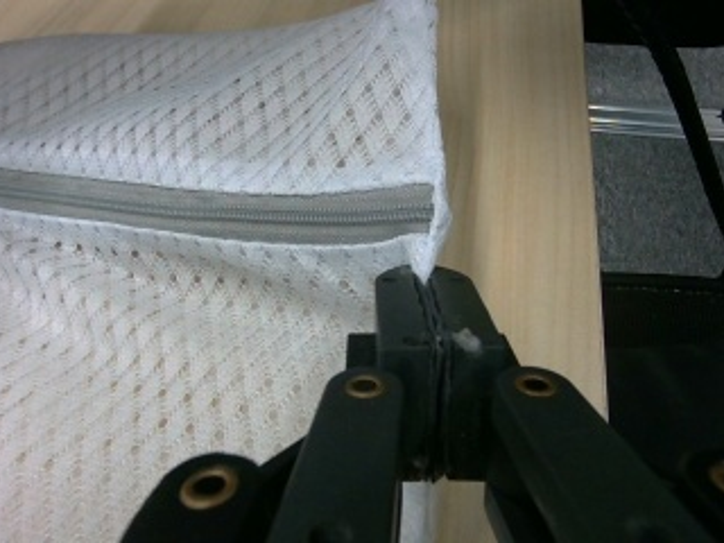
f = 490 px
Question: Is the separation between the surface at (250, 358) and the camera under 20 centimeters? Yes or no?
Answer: Yes.

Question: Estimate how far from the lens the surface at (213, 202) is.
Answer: ~16.1 centimeters.

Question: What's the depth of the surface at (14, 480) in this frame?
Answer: ~11.4 centimeters.

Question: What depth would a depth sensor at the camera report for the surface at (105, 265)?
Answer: ~15.9 centimeters.

